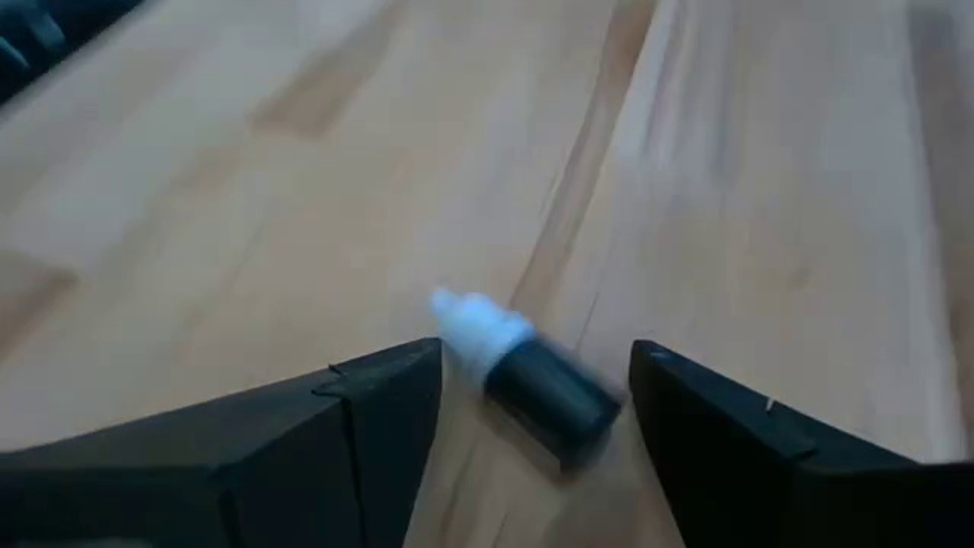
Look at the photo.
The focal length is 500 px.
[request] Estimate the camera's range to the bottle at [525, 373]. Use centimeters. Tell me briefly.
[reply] Relative to the camera, the bottle at [525, 373] sits at a depth of 10.3 cm.
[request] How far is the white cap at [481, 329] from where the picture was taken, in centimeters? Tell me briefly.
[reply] The camera is separated from the white cap at [481, 329] by 11.3 cm.
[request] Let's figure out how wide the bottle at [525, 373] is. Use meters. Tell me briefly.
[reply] The real-world width of the bottle at [525, 373] is close to 0.017 m.
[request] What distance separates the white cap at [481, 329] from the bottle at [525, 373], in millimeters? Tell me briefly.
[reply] Straight-line distance, the white cap at [481, 329] to the bottle at [525, 373]: 16 mm.
